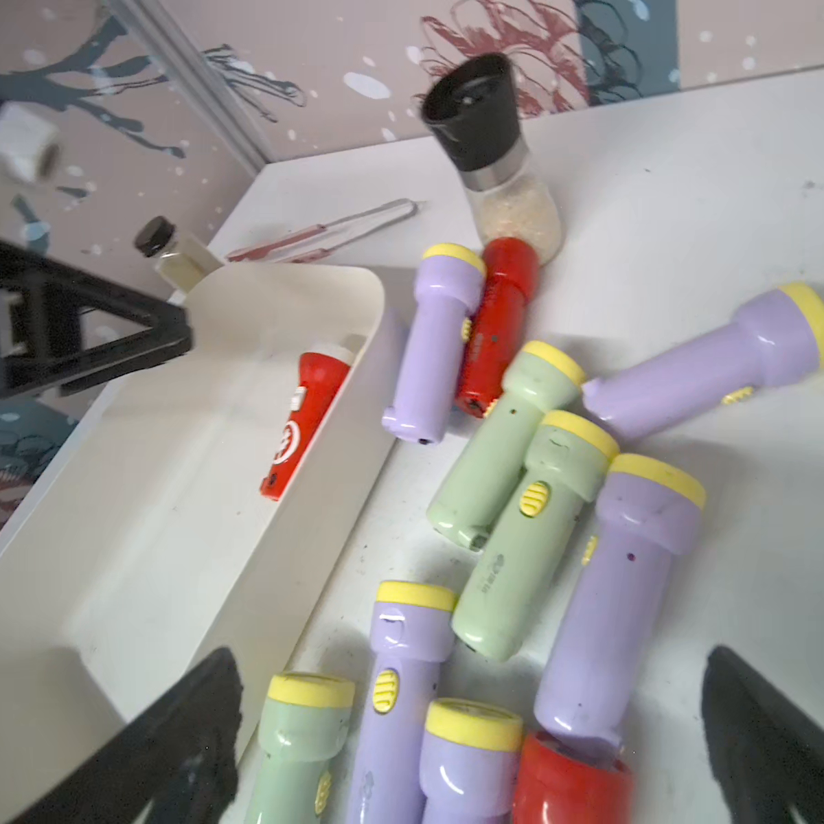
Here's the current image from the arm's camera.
* **wrist image vertical delta from the tool axis to the red flashlight at (509,255):** Up 3.0 centimeters.
* **the red flashlight at (509,255) offset left or right of the gripper:** Right 2.4 centimeters.
* **TCP approach offset of the red flashlight at (509,255):** 27.9 centimeters.
